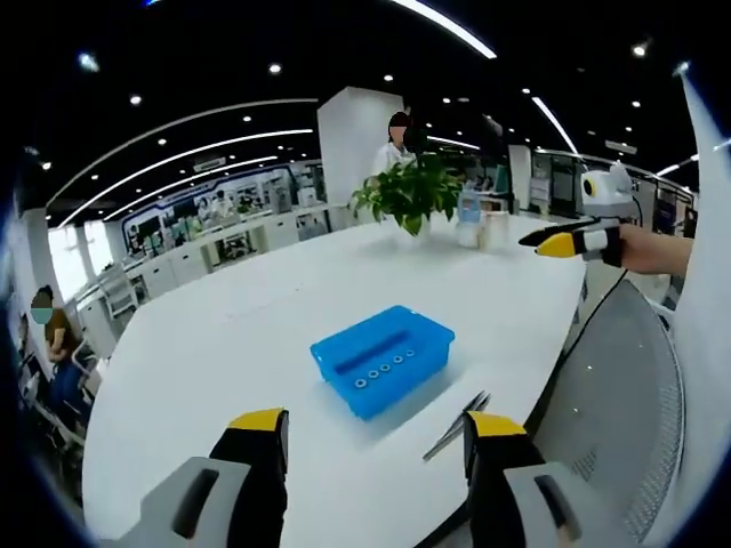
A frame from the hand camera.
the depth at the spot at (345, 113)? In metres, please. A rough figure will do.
Roughly 2.46 m
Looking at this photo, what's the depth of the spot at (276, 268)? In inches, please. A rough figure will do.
Roughly 31 in
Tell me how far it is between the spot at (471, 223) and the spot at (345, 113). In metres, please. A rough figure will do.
Roughly 2.86 m
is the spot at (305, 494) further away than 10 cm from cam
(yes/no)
Yes
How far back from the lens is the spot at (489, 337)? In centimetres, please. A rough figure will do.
Roughly 37 cm
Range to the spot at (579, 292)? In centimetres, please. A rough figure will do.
Roughly 46 cm
